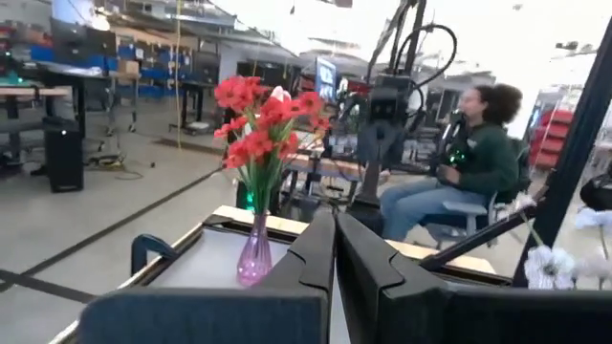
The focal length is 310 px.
**Question:** Which of pixel [62, 40] and pixel [312, 201] is at the greater distance from the camera?
**Answer:** Pixel [62, 40].

**Question:** How far does pixel [52, 40] lie from the point of view of this shot? (Unit: m)
**Answer:** Approximately 3.33 m.

**Question:** Which of pixel [219, 203] or pixel [208, 110] is the shorter distance from the camera?
**Answer:** Pixel [219, 203].

**Question:** How far is pixel [208, 110] from pixel [219, 203]? (Unit: m)
**Answer:** Approximately 3.27 m.

